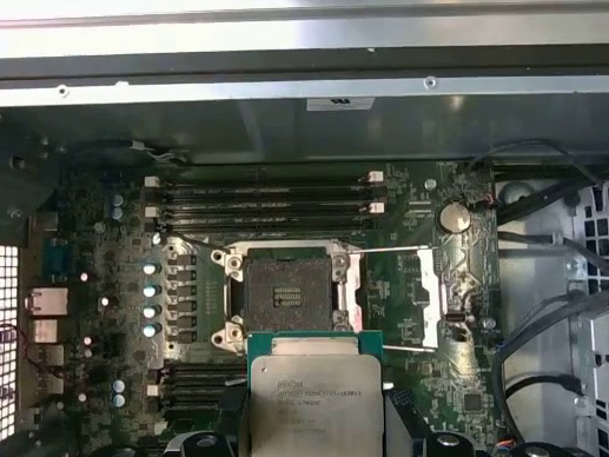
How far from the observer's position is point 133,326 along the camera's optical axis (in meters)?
0.312

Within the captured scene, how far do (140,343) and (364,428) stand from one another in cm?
20.5

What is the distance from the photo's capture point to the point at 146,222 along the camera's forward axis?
0.307 m

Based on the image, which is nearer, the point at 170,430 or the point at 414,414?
the point at 414,414

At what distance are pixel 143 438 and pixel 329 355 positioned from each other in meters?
0.210

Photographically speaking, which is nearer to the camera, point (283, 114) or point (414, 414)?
point (414, 414)

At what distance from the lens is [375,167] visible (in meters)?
0.322

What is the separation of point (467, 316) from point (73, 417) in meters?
0.269

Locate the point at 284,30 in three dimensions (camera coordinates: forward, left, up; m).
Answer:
(0.348, 0.015, 0.148)

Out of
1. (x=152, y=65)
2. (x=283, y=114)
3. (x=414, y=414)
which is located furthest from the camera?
(x=283, y=114)

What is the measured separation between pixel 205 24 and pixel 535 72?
253mm

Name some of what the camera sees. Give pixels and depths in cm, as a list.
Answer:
- cpu cover (429, 322): 27.0 cm
- green board (88, 352): 29.8 cm

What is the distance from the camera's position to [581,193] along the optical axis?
0.331 meters

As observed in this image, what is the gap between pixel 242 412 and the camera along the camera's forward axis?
139mm

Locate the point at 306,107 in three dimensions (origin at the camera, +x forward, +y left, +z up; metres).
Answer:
(0.218, -0.001, 0.056)

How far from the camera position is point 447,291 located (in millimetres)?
317

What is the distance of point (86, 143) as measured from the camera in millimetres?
263

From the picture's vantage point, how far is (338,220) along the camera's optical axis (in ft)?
1.042
